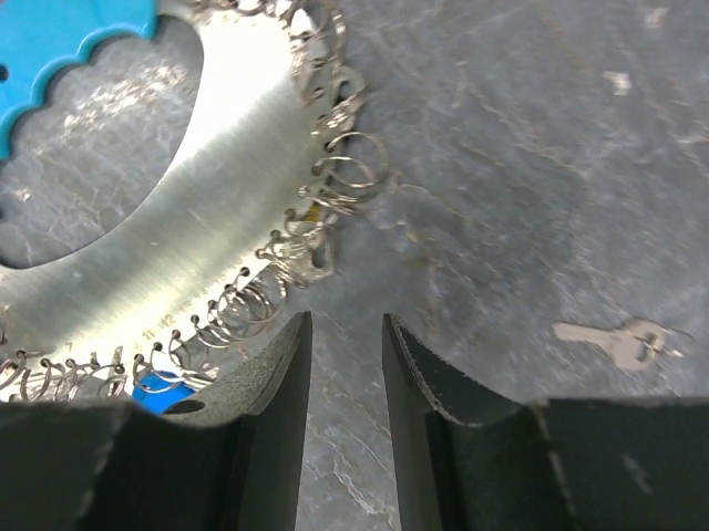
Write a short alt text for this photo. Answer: A gripper's two dark fingers point at a grey surface with a curved metal plate hung with rings and a loose key to the right.
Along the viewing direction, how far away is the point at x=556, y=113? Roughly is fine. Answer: 7 inches
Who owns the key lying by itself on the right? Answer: I can't tell who owns the key from this photo.
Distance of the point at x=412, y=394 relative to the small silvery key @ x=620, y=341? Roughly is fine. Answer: 6 inches
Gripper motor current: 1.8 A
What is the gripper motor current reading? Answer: 1.8 A
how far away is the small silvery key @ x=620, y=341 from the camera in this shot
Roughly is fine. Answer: 8 inches
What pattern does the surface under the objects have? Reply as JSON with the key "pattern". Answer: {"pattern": "stone-like with pale veins"}
